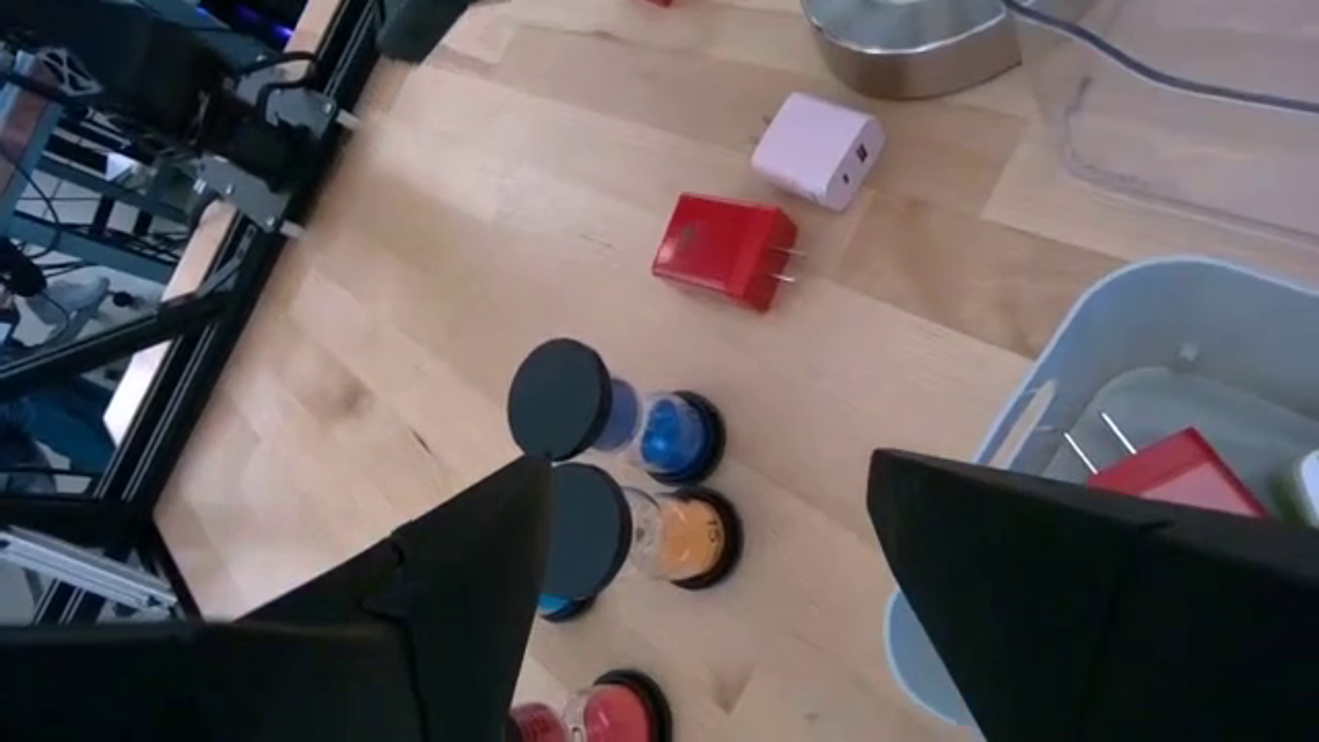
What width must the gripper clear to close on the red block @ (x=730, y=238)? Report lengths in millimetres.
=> Looks like 60 mm.
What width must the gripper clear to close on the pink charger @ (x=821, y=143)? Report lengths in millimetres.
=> Looks like 49 mm.
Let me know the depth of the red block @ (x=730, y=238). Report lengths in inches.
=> I'd estimate 12.2 in.
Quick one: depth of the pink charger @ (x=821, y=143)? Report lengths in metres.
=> I'd estimate 0.297 m.
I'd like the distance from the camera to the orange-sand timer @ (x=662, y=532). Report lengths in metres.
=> The orange-sand timer @ (x=662, y=532) sits about 0.263 m away.
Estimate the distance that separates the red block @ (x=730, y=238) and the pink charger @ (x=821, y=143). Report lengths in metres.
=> Around 0.057 m.
